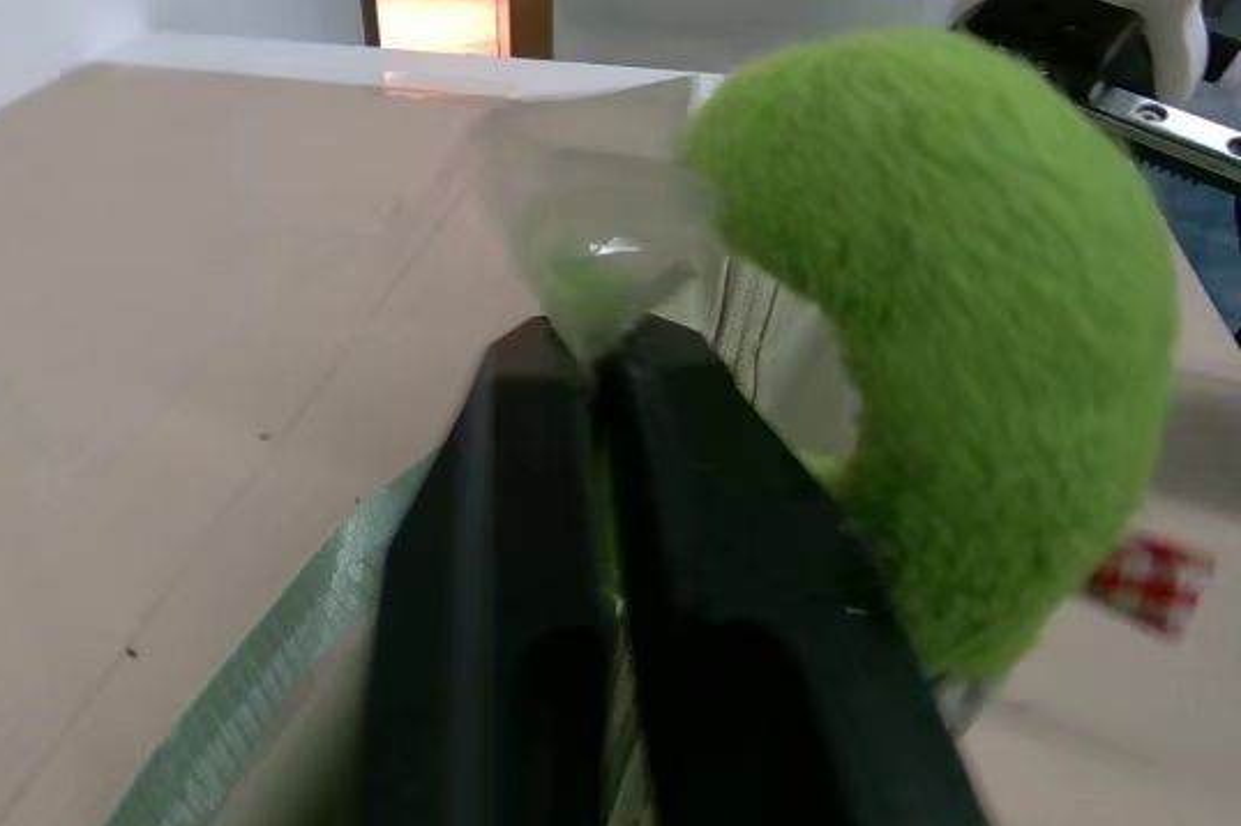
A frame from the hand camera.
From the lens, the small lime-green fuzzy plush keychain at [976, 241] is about 6.7 cm away.
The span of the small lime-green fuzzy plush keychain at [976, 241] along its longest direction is 4.8 cm.
